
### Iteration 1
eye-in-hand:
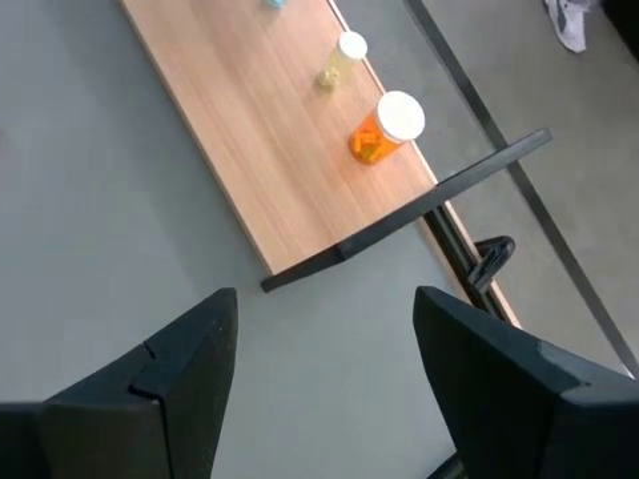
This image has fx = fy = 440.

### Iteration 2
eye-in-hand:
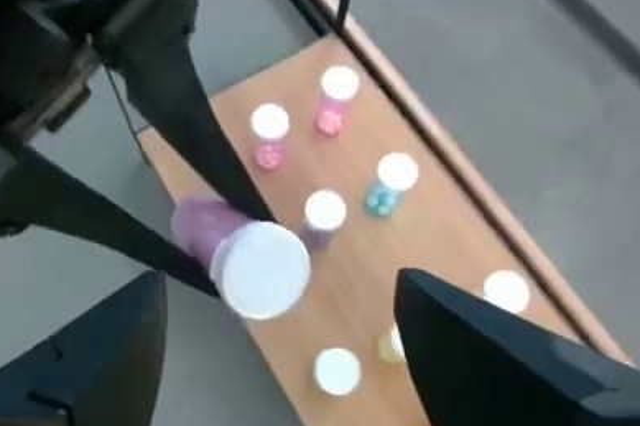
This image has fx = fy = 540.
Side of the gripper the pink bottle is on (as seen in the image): right
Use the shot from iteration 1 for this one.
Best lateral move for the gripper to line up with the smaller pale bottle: right.
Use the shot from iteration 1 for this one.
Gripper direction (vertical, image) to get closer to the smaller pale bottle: up.
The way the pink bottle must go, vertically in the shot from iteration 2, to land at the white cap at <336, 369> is down.
